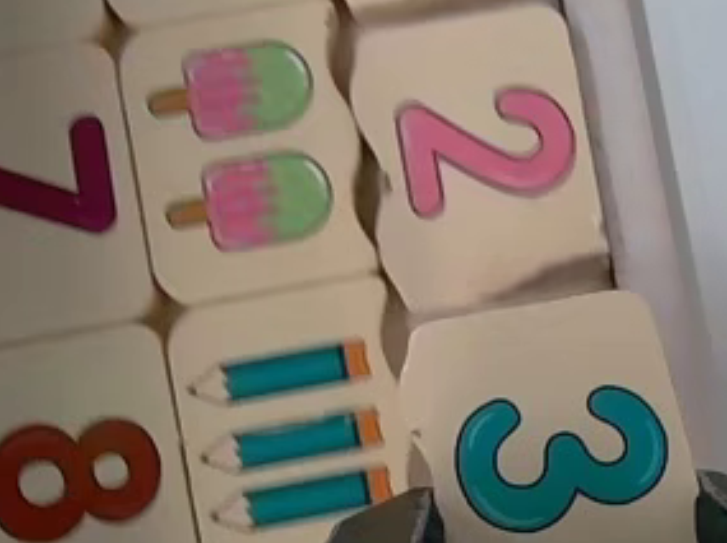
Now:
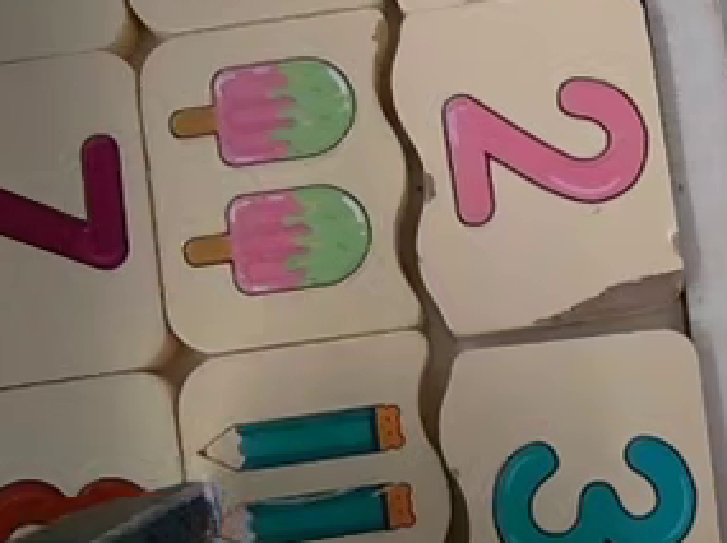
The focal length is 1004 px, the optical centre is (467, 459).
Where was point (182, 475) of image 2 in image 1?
[174, 412]
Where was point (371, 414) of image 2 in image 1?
[339, 348]
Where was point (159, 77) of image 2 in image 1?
[136, 63]
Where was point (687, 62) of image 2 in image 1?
[598, 35]
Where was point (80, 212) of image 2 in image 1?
[71, 185]
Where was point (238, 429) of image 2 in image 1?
[222, 368]
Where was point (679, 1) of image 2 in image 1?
out of view
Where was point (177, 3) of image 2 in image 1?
out of view
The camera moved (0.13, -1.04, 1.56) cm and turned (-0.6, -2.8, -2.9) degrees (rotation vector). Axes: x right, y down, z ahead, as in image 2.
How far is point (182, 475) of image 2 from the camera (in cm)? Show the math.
Match in image 1: (174, 412)
Lens distortion: small
With the camera's turn undone = (174, 412) rotated by (0.6, 2.8, 2.9) degrees = (229, 389)
Parallax in y = 389 − 475 = -86 px
Pixels from centre = 389 − 459 = -70 px
Depth = (focal length × move down − pixels from centre × move ahead) ÷ parallax = (1004 × (-1.04) − (-70) × 1.56) ÷ (-86) = (-1044.16 − (-109.2)) ÷ (-86) = -934.96 ÷ (-86) = 10.9 cm
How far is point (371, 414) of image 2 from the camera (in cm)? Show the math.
Match in image 1: (339, 348)
Lens distortion: small
With the camera's turn undone = (339, 348) rotated by (0.6, 2.8, 2.9) degrees = (394, 333)
Parallax in y = 333 − 414 = -81 px
Pixels from centre = 333 − 459 = -126 px
Depth = (focal length × move down − pixels from centre × move ahead) ÷ parallax = (1004 × (-1.04) − (-126) × 1.56) ÷ (-81) = (-1044.16 − (-196.56)) ÷ (-81) = -847.6 ÷ (-81) = 10.5 cm
